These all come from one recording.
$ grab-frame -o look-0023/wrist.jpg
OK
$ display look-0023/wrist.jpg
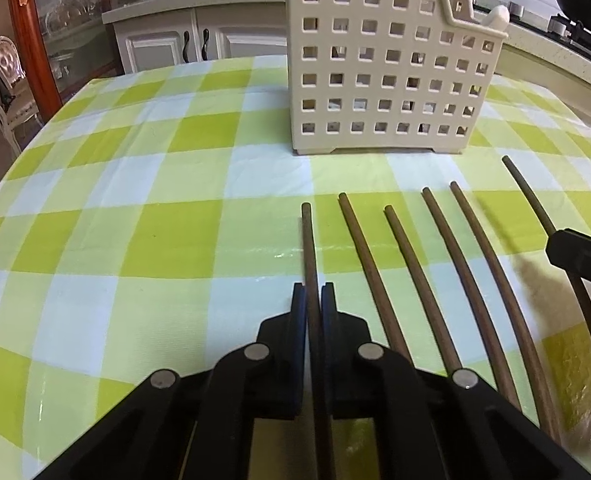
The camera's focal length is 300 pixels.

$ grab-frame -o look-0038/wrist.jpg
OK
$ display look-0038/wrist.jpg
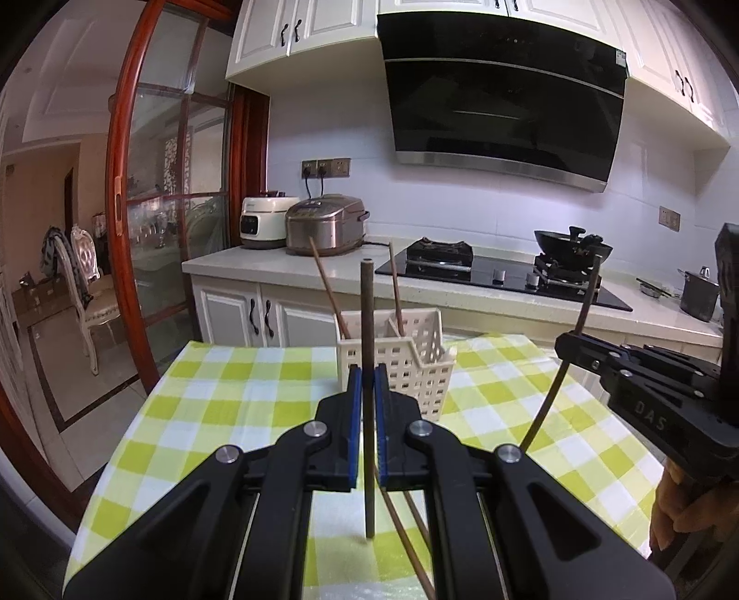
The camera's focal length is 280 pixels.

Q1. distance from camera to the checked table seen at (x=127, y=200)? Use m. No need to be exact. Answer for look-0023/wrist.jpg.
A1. 0.19

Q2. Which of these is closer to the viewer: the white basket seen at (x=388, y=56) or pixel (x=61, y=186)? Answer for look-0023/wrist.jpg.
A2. white basket seen at (x=388, y=56)

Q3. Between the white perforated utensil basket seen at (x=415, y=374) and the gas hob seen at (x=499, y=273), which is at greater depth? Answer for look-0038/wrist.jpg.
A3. gas hob

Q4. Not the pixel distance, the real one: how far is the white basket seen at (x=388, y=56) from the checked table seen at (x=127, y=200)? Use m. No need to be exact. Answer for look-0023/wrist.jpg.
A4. 0.20

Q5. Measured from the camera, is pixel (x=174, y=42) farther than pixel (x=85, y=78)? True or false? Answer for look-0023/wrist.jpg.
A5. false

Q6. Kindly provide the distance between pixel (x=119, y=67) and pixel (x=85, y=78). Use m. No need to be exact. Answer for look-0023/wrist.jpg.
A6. 0.17

